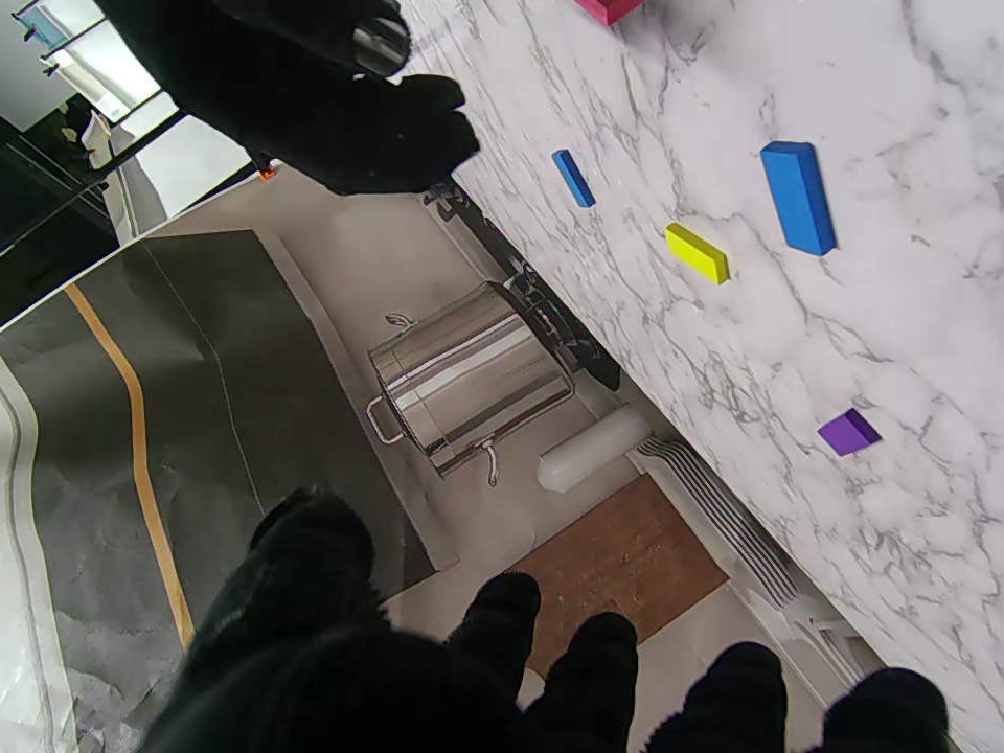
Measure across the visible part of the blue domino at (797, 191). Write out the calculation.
Real span ~ 4.5 cm
Edges: (785, 142), (813, 253)
Span in pixels = sqrt((813 - 785)**2 + (253 - 142)**2) = 114 px
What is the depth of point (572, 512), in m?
0.745
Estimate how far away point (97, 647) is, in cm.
75.7
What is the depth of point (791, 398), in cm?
35.3
